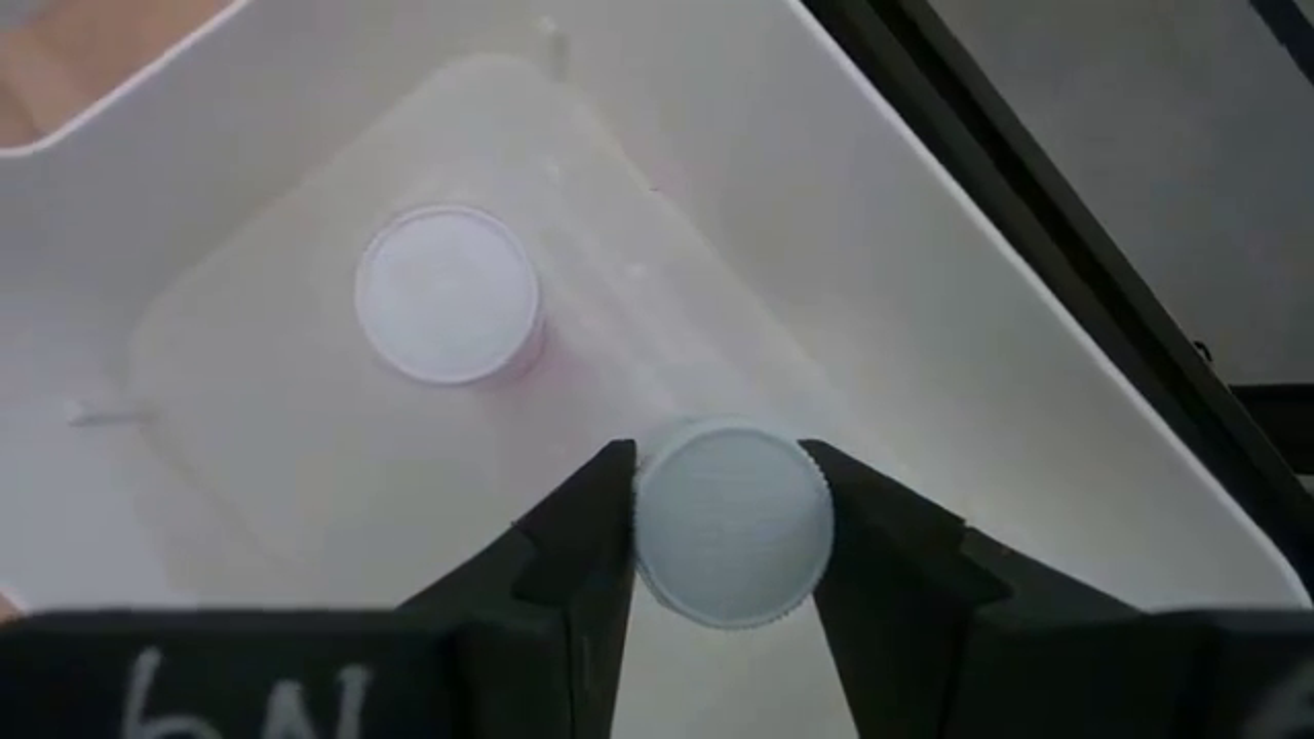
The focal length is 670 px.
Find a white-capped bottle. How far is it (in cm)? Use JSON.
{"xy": [733, 522], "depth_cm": 8.3}
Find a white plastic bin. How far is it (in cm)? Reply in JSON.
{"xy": [986, 267], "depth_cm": 9.4}
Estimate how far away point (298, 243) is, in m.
0.15
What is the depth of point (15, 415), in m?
0.12
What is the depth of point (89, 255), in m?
0.13
